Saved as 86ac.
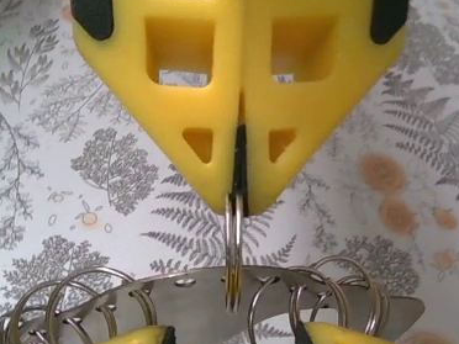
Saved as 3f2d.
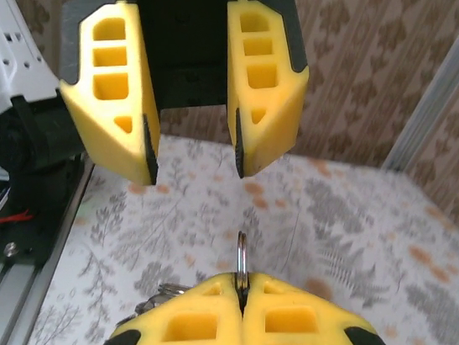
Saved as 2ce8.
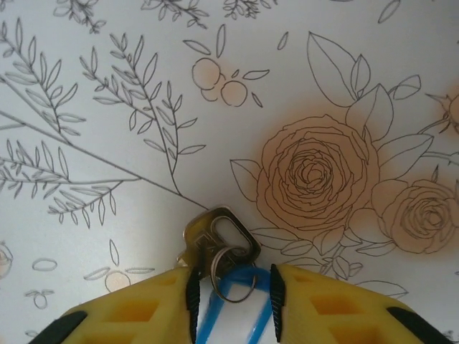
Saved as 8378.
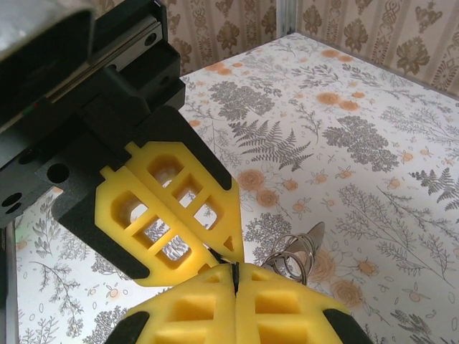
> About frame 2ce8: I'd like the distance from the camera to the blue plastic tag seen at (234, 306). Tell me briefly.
Roughly 10.0 cm from the viewpoint.
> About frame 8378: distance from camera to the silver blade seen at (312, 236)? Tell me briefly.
Maybe 33.0 cm.
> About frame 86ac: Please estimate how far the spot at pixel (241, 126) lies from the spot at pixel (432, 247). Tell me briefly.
Roughly 30.8 cm in a straight line.
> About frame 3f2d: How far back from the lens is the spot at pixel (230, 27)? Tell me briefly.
Somewhere near 11.6 cm.
